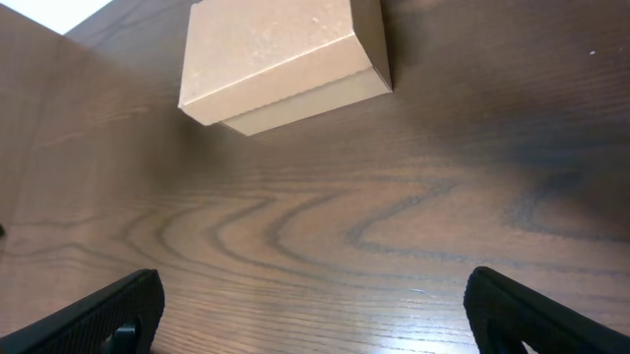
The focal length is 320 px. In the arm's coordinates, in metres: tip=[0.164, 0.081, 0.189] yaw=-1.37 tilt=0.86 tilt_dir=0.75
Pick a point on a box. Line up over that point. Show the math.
Box: pixel (285, 59)
Where the gripper would land: (440, 276)
Error right in the picture ~ -0.085 m
Error up in the picture ~ 0.169 m
Picture right, in the arm's axes = (cos(yaw), sin(yaw)) = (cos(-1.37), sin(-1.37)) = (0.199, -0.980)
Picture up, in the arm's axes = (-sin(yaw), cos(yaw)) = (0.980, 0.199)
Move = error right * picture right + error up * picture up = -0.085 * (0.199, -0.980) + 0.169 * (0.980, 0.199) = (0.149, 0.117) m
Target = tip + move = (0.164, 0.081) + (0.149, 0.117) = (0.313, 0.198) m
Length of the move = sqrt(0.149**2 + 0.117**2) = 0.189 m
Lined up before moving (within 0.02 m)? 0.189 >= 0.02, so no
